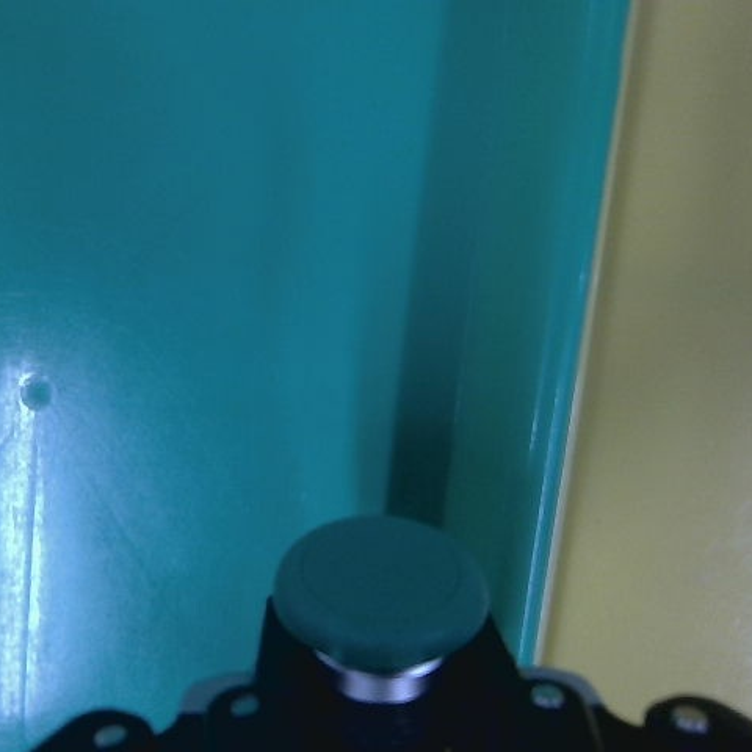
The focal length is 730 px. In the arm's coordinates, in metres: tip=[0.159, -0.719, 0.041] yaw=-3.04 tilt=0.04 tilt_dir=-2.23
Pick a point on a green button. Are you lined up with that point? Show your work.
Green button: at (381, 594)
Going straight down, the gripper lands at: (373, 638)
Gap right in the picture ≈ -0.001 m
Gap up in the picture ≈ 0.020 m
Picture right, in the arm's axes = (cos(yaw), sin(yaw)) = (cos(-3.04), sin(-3.04)) = (-0.995, -0.101)
Picture up, in the arm's axes = (-sin(yaw), cos(yaw)) = (0.101, -0.995)
Move = gap right × picture right + gap up × picture up = -0.001 × (-0.995, -0.101) + 0.020 × (0.101, -0.995) = (0.003, -0.020) m
Goal = tip + move = (0.159, -0.719) + (0.003, -0.020) = (0.162, -0.739) m
Distance to move = √(0.003² + (-0.020)²) = 0.02022 m
Lined up (within 0.02 m)? 0.02022 ≥ 0.02, so no
